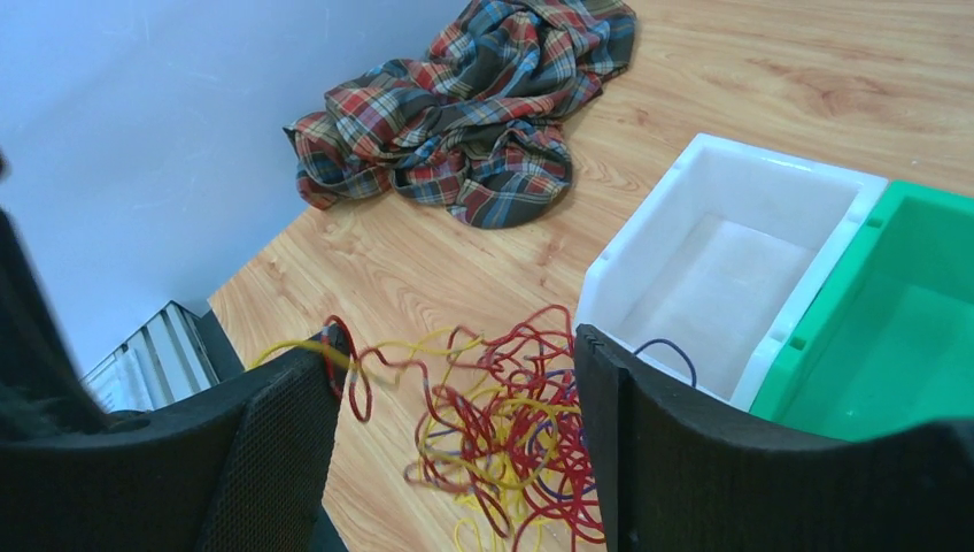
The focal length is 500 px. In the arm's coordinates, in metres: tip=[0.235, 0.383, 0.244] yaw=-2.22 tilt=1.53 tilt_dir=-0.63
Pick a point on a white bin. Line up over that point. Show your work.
White bin: at (704, 278)
Spot straight below the gripper: (597, 508)
Offset right in the picture ≈ 0.106 m
Offset up in the picture ≈ 0.155 m
Picture right, in the arm's axes = (cos(yaw), sin(yaw)) = (cos(-2.22), sin(-2.22)) = (-0.605, -0.797)
Picture up, in the arm's axes = (-sin(yaw), cos(yaw)) = (0.797, -0.605)
Move = offset right × picture right + offset up × picture up = 0.106 × (-0.605, -0.797) + 0.155 × (0.797, -0.605) = (0.059, -0.178) m
New position = tip + move = (0.235, 0.383) + (0.059, -0.178) = (0.294, 0.205) m
Length of the move = √(0.059² + (-0.178)²) = 0.188 m
Lined up before moving (within 0.02 m)? 0.188 ≥ 0.02, so no
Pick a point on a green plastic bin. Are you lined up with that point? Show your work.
Green plastic bin: at (871, 374)
Spot straight below the gripper: (597, 508)
Offset right in the picture ≈ 0.180 m
Offset up in the picture ≈ 0.062 m
Picture right, in the arm's axes = (cos(yaw), sin(yaw)) = (cos(-2.22), sin(-2.22)) = (-0.605, -0.797)
Picture up, in the arm's axes = (-sin(yaw), cos(yaw)) = (0.797, -0.605)
Move = offset right × picture right + offset up × picture up = 0.180 × (-0.605, -0.797) + 0.062 × (0.797, -0.605) = (-0.059, -0.181) m
New position = tip + move = (0.235, 0.383) + (-0.059, -0.181) = (0.176, 0.202) m
Length of the move = √((-0.059)² + (-0.181)²) = 0.190 m
Lined up (within 0.02 m)? 0.190 ≥ 0.02, so no
